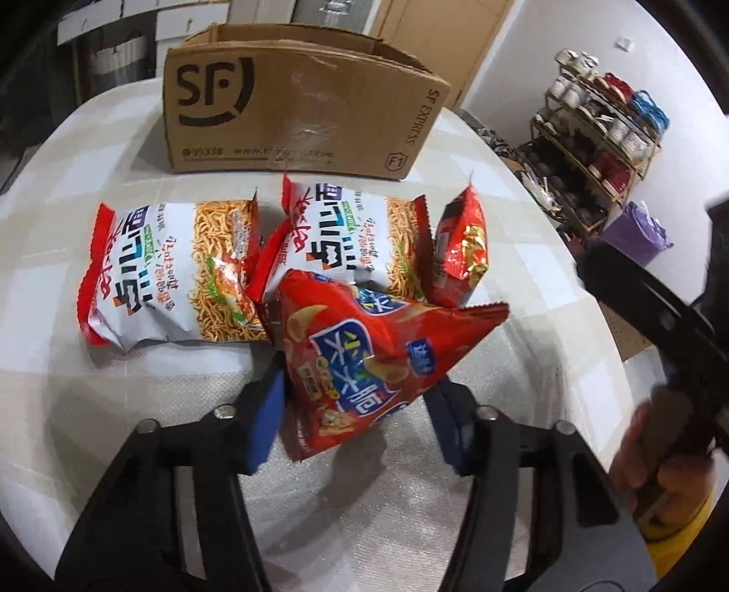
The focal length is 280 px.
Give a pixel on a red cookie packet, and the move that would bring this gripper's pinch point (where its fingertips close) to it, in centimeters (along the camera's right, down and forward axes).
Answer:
(460, 250), offset (4.6, -5.1, -1.2)

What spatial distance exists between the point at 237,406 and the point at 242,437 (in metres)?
0.013

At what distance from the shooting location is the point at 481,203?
241mm

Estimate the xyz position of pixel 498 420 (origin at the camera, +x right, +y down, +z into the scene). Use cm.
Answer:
(4.1, 3.9, 6.8)

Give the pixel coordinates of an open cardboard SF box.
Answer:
[291, 104]

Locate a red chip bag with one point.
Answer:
[365, 360]

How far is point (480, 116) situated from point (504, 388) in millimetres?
2588

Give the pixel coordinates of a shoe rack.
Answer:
(602,136)

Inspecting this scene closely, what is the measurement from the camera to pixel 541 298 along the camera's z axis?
19.8 centimetres

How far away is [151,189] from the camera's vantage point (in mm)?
149

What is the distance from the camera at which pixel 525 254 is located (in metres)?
0.223

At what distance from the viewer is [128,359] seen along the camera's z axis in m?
0.096

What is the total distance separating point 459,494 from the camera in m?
0.104

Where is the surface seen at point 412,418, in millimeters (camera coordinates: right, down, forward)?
(25, 61, 120)

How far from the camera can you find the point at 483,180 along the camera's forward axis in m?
0.275

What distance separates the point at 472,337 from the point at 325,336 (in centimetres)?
4.2

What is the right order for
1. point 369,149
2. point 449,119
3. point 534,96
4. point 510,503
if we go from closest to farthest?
point 510,503 → point 369,149 → point 449,119 → point 534,96

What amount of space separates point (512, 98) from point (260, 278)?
2449 mm

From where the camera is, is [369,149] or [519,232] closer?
[369,149]

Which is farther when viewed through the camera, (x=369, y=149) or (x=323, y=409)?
(x=369, y=149)

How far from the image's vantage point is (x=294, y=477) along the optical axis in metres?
0.095
